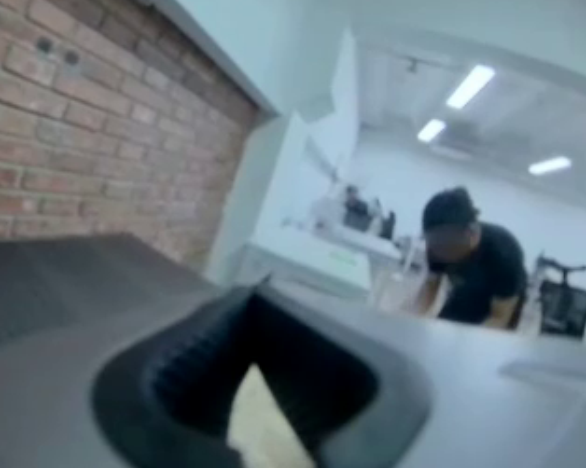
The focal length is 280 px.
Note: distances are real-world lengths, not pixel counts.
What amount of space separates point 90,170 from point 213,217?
776 millimetres

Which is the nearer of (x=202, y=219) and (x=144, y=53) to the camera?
(x=144, y=53)

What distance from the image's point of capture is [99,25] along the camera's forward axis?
1.367 feet

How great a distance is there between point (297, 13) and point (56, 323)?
4.696 ft

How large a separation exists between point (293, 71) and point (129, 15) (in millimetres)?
964

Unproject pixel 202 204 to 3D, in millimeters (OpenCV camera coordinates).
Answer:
(-398, -122, 1209)

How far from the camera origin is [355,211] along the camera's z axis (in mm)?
3682

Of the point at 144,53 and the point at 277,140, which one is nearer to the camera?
the point at 144,53

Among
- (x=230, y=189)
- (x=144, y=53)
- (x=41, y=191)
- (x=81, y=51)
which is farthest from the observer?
(x=230, y=189)

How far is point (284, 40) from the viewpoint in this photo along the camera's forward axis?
103.4cm

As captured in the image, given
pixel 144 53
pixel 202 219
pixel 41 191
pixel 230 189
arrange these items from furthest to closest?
1. pixel 230 189
2. pixel 202 219
3. pixel 144 53
4. pixel 41 191

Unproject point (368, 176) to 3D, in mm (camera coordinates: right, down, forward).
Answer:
(1654, -1195, 6027)

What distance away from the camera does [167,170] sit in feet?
2.919

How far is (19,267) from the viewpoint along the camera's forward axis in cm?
41.2

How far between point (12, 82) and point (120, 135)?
0.324 m

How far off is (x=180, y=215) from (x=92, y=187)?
46.0cm

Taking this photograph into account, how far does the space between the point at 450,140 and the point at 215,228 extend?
5.858 m

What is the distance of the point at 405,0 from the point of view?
120.6 centimetres

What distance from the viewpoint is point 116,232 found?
775 mm

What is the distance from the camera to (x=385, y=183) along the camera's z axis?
5941mm

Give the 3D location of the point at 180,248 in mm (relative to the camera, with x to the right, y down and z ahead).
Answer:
(-478, 79, 1174)

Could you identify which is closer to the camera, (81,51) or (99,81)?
(81,51)

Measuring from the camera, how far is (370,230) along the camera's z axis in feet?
12.361
